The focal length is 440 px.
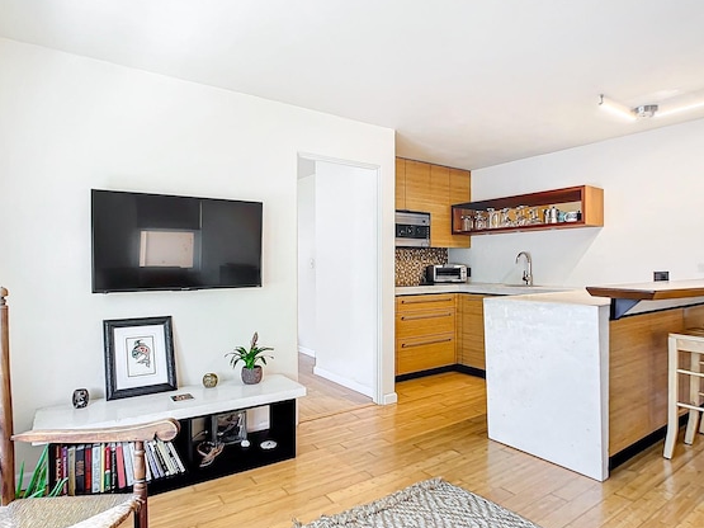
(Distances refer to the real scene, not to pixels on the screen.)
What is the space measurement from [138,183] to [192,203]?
12.9 inches

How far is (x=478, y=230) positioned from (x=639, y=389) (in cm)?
265

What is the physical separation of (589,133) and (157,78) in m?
3.61

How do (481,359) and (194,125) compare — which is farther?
(481,359)

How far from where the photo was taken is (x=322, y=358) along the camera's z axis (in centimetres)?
475

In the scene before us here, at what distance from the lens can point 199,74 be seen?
2675 millimetres

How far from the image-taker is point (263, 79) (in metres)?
2.76

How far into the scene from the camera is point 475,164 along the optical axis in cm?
520

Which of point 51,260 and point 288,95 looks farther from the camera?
point 288,95

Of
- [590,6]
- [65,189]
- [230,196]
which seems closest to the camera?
[590,6]

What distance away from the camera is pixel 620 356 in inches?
103

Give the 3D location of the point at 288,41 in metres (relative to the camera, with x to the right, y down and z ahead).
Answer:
(-0.34, -1.18, 2.31)

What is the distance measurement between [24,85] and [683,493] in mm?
4063

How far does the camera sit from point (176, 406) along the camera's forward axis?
7.66 ft

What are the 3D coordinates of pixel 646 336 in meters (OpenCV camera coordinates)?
(1.88, 0.47, 2.85)

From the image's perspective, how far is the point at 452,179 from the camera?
5338 mm

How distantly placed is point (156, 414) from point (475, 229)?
4038 millimetres

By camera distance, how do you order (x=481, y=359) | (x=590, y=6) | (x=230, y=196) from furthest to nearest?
1. (x=481, y=359)
2. (x=230, y=196)
3. (x=590, y=6)

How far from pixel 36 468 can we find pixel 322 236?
313cm

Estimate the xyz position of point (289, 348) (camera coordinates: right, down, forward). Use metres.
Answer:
(-0.46, 0.62, 3.18)

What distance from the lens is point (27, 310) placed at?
2282mm

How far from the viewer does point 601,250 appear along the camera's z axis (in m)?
4.36

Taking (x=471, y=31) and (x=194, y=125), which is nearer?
(x=471, y=31)
